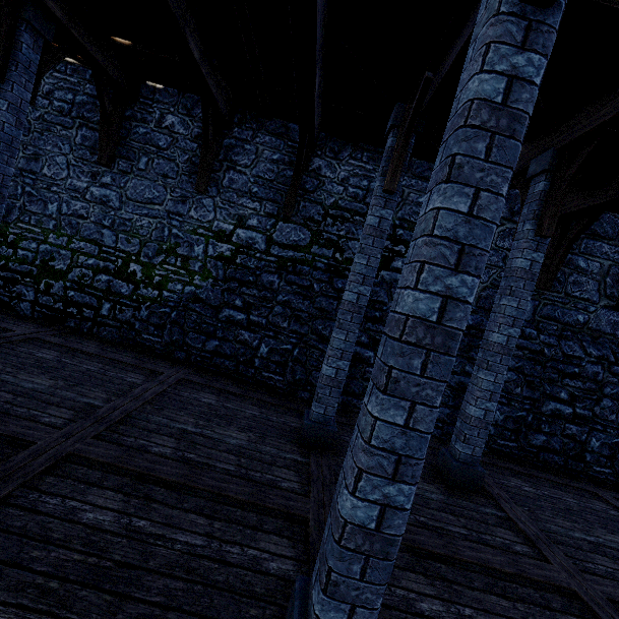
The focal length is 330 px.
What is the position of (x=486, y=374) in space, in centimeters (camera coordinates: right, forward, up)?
(280, 514, -103)

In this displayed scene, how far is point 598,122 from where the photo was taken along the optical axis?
4.19 meters

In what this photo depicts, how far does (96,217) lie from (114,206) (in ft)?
1.61

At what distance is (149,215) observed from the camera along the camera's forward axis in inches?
299

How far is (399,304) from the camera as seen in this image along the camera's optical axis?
75.1 inches

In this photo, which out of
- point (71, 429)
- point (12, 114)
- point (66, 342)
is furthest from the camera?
point (66, 342)

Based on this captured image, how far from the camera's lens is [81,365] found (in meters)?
5.82

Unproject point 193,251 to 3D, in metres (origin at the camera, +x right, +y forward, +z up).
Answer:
(-2.71, 7.62, 1.36)

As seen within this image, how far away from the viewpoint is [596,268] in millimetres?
7474

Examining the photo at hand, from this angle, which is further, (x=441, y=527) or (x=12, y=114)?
(x=12, y=114)

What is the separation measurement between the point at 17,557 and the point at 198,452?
1966 millimetres

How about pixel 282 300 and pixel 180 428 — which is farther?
pixel 282 300

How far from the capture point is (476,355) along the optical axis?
23.7 ft

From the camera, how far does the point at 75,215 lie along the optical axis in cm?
760

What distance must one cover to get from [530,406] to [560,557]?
3763mm

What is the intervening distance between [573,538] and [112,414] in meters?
6.72

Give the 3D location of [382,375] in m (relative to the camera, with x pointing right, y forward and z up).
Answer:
(0.42, 1.88, -0.38)

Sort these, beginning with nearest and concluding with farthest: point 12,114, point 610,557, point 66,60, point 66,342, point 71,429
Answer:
point 71,429 < point 610,557 < point 12,114 < point 66,342 < point 66,60

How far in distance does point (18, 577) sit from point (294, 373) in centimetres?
528

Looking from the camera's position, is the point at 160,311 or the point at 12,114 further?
the point at 160,311

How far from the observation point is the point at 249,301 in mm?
7569

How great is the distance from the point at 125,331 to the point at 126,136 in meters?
4.52

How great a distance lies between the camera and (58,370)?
5.37 meters
